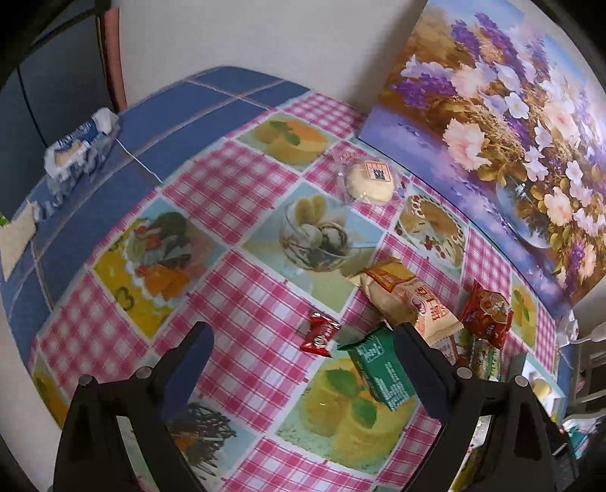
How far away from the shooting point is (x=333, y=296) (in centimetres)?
21.8

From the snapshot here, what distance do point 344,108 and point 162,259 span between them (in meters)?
0.417

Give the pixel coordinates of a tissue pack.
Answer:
(78, 146)

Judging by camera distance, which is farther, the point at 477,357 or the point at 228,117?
the point at 228,117

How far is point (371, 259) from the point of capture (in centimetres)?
24.3

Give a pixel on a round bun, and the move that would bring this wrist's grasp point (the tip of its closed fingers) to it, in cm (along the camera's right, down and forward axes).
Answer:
(369, 180), offset (7.5, -12.3, 10.8)

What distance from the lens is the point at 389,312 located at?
188 millimetres

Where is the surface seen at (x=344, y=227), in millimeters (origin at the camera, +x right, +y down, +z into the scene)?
(47, -36, 255)

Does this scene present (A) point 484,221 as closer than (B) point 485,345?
No

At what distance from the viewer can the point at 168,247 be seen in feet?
0.685

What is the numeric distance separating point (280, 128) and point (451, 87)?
27.4 centimetres

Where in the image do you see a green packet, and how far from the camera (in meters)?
(381, 367), 0.170 meters

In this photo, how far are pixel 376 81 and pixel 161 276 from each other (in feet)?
1.569

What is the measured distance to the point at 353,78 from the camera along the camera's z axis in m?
0.352

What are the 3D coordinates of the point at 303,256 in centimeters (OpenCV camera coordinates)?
(0.1, -0.4, 23.1)

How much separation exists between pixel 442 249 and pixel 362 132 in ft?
0.729

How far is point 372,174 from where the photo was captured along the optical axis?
0.784 ft

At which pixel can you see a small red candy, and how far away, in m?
(320, 335), 0.183 m

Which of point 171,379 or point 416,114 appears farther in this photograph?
point 416,114

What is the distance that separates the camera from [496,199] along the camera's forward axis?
0.265m

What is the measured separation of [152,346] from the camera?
0.543ft
